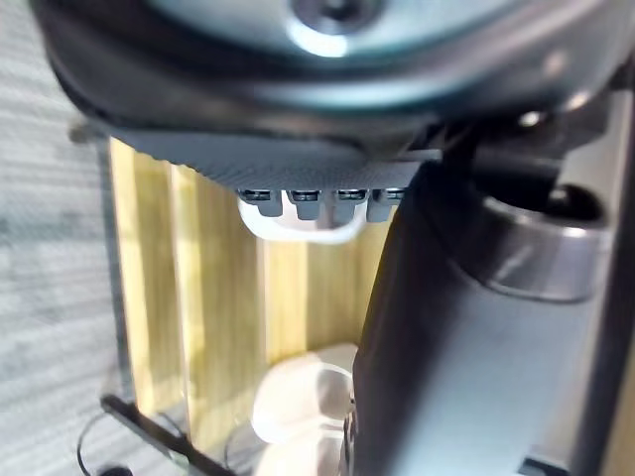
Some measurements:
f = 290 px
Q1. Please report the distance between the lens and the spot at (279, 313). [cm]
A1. 35.8 cm

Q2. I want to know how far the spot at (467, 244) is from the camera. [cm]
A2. 4.2 cm

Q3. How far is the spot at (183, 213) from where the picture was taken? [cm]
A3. 41.8 cm

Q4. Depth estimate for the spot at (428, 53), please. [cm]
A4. 3.8 cm

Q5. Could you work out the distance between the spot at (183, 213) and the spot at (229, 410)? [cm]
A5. 33.9 cm

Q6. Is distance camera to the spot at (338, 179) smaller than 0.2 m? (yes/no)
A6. yes

